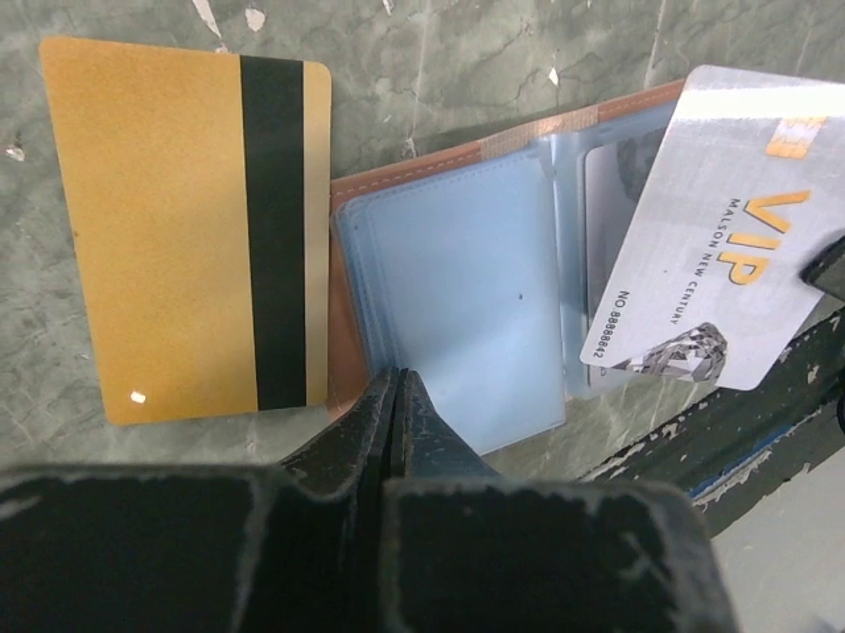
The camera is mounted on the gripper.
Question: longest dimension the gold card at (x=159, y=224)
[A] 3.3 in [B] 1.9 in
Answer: [A] 3.3 in

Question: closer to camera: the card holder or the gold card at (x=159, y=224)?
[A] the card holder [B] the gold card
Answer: [B] the gold card

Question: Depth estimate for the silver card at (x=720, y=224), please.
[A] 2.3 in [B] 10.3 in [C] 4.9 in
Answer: [C] 4.9 in

